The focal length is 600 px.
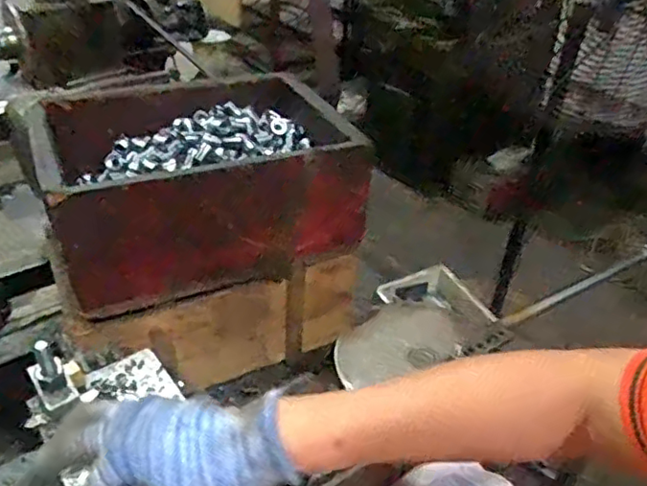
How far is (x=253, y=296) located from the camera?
0.74 meters

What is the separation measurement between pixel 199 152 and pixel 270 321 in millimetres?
231

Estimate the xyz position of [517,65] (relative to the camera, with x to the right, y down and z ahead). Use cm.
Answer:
(25.1, -22.9, 77.4)

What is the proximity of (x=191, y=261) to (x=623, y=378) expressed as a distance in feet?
1.55

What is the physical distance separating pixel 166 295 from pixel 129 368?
0.14 metres

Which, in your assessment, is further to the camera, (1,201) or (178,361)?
(1,201)

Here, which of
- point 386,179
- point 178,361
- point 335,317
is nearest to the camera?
point 178,361

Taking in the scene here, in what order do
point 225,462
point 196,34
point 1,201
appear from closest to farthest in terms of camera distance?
point 225,462 → point 1,201 → point 196,34

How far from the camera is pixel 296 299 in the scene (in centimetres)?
77.8

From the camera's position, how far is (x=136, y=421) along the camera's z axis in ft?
1.11

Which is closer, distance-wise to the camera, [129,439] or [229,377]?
[129,439]

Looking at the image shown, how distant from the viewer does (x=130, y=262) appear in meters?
0.65

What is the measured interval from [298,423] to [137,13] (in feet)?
3.71

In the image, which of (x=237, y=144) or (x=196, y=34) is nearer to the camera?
(x=237, y=144)

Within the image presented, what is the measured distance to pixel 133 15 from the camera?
123.4 cm

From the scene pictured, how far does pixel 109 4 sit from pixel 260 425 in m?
1.11

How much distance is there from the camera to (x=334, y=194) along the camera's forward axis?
27.39 inches

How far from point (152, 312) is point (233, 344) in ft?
0.40

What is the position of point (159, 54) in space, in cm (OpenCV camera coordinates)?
(-34.1, -39.3, 126.7)

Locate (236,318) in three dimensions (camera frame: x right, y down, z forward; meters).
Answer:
(-0.109, 0.094, 0.747)

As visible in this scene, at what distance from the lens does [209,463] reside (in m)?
0.32

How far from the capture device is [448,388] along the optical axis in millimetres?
362

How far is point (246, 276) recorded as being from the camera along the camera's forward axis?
720mm
